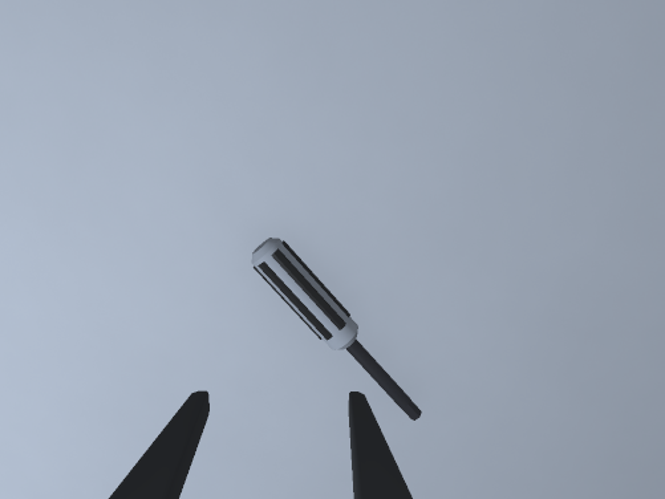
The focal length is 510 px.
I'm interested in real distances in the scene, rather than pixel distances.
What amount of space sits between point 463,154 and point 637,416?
6.58 inches

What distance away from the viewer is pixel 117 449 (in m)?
0.282

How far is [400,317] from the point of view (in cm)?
25.2

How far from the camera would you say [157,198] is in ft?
0.777

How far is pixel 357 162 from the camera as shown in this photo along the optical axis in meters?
0.229

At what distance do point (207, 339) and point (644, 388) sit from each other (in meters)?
0.223

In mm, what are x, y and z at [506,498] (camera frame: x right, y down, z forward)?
(97, 139, 284)

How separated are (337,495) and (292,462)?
33 millimetres

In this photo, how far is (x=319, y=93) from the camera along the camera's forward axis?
0.220 metres

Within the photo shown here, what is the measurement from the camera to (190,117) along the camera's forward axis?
0.225 meters

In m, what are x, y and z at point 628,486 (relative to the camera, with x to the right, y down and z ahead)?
(0.161, 0.129, 0.278)

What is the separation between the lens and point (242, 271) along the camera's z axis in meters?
0.247

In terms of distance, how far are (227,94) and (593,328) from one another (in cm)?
20.5

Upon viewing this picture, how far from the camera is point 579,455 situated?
0.897 feet

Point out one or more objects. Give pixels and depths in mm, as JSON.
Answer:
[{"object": "screwdriver", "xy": [321, 312], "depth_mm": 233}]
